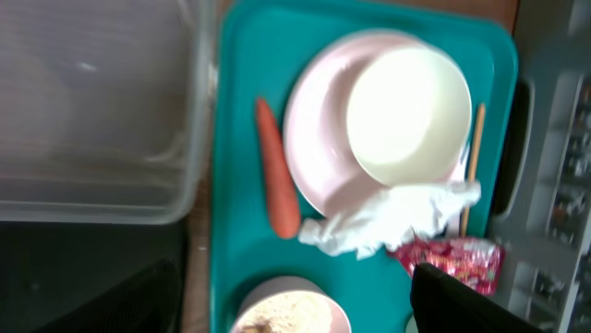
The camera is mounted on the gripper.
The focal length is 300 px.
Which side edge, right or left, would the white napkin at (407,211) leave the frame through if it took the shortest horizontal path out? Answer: Right
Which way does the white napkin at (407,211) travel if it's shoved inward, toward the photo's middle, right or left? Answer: Left
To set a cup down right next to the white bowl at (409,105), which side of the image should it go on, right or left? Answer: Right
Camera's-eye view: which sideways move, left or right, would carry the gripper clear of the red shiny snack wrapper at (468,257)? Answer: Left
